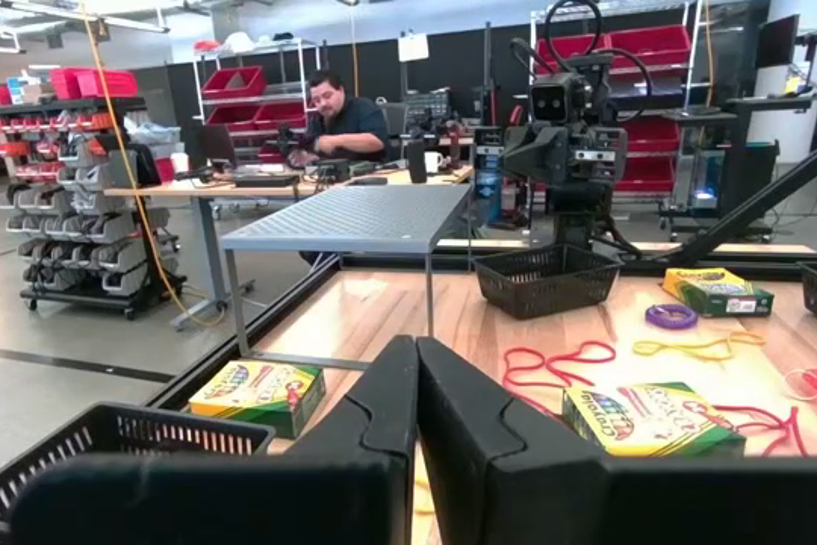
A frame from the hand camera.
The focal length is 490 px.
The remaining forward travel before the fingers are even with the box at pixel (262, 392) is 26.1 cm.
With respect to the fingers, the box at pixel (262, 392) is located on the left.
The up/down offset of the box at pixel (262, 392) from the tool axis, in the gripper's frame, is 17.9 cm down.
